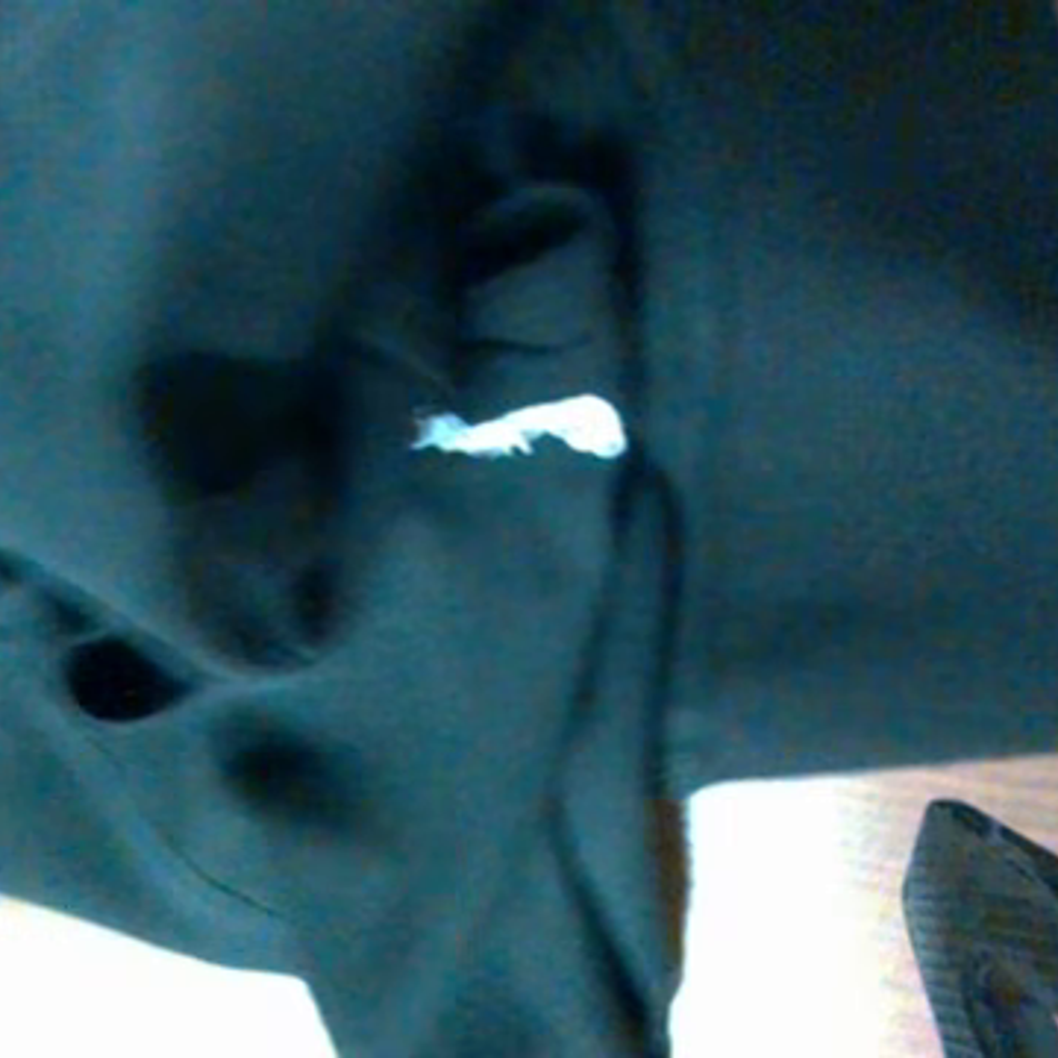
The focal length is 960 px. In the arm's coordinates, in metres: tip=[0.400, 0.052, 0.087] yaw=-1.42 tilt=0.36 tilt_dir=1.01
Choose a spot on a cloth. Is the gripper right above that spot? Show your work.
Cloth: pixel (22, 292)
Spot straight below the gripper: (561, 657)
Offset right in the image ≈ -0.092 m
Offset up in the image ≈ 0.060 m
Image right, in the arm's axes = (cos(yaw), sin(yaw)) = (cos(-1.42), sin(-1.42)) = (0.150, -0.989)
Image up, in the arm's axes = (-sin(yaw), cos(yaw)) = (0.989, 0.150)
Move = offset right × image right + offset up × image up = -0.092 × (0.150, -0.989) + 0.060 × (0.989, 0.150) = (0.046, 0.100) m
Target = tip + move = (0.400, 0.052) + (0.046, 0.100) = (0.446, 0.152) m
Length of the move = √(0.046² + 0.100²) = 0.110 m
Lined up (within 0.02 m)? 0.110 ≥ 0.02, so no
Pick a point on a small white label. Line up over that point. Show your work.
Small white label: pixel (577, 421)
Spot straight below the gripper: (561, 657)
Offset right in the image ≈ 0.001 m
Offset up in the image ≈ 0.039 m
Image right, in the arm's axes = (cos(yaw), sin(yaw)) = (cos(-1.42), sin(-1.42)) = (0.150, -0.989)
Image up, in the arm's axes = (-sin(yaw), cos(yaw)) = (0.989, 0.150)
Move = offset right × image right + offset up × image up = 0.001 × (0.150, -0.989) + 0.039 × (0.989, 0.150) = (0.039, 0.005) m
Target = tip + move = (0.400, 0.052) + (0.039, 0.005) = (0.439, 0.057) m
Length of the move = √(0.039² + 0.005²) = 0.039 m
Lined up already (within 0.02 m)? 0.039 ≥ 0.02, so no
